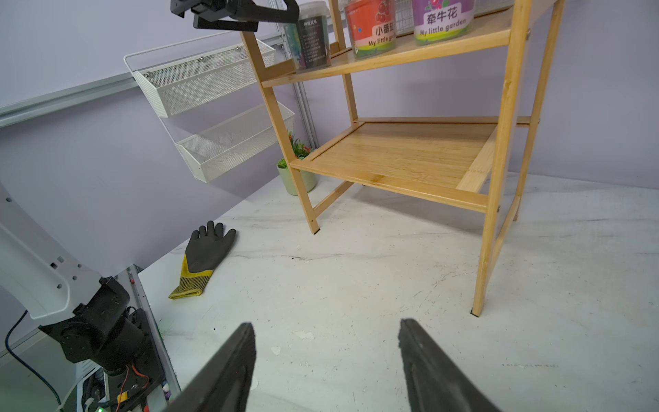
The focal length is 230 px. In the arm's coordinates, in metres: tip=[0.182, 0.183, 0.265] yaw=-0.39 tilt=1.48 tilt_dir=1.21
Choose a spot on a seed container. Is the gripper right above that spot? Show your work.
Seed container: at (309, 36)
Where the gripper would land: below the image
Offset right in the image ≈ 0.000 m
Offset up in the image ≈ 0.320 m
Image right, in the arm's axes = (cos(yaw), sin(yaw)) = (cos(-0.39), sin(-0.39)) = (0.925, -0.380)
Image up, in the arm's axes = (-sin(yaw), cos(yaw)) = (0.380, 0.925)
Move = offset right × image right + offset up × image up = 0.000 × (0.925, -0.380) + 0.320 × (0.380, 0.925) = (0.122, 0.296) m
New position = tip + move = (0.182, 0.183) + (0.122, 0.296) = (0.304, 0.479) m
Length of the move = √(0.122² + 0.296²) = 0.320 m
Lined up (within 0.02 m)? 0.320 ≥ 0.02, so no
